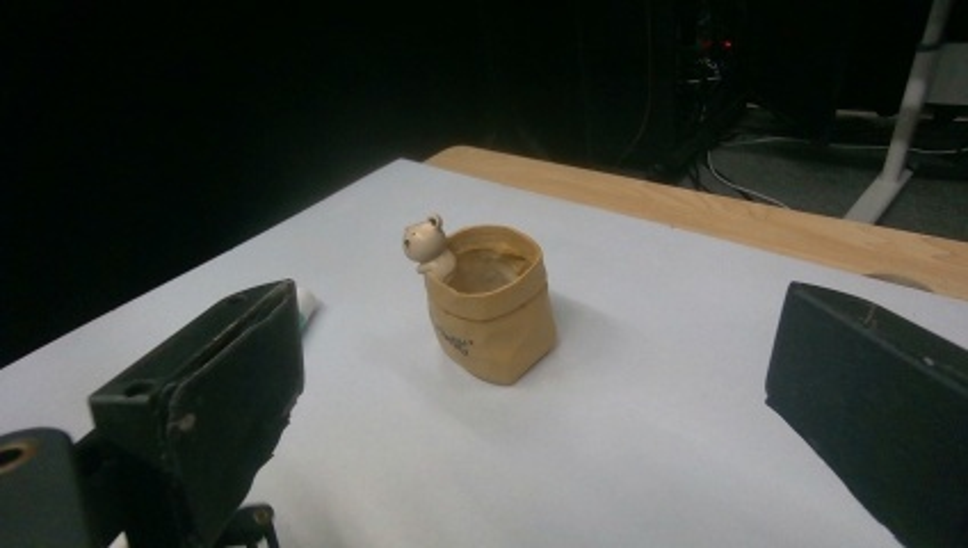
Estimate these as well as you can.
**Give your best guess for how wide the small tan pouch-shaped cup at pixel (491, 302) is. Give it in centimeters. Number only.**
8

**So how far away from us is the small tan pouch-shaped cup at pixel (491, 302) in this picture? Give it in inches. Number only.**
11

